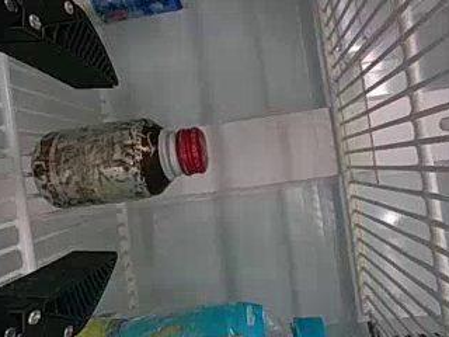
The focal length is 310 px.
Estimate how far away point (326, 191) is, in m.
0.38
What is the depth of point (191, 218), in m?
0.40
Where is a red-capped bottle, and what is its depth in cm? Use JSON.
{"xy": [110, 163], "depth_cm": 22.0}
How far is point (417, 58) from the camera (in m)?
0.18
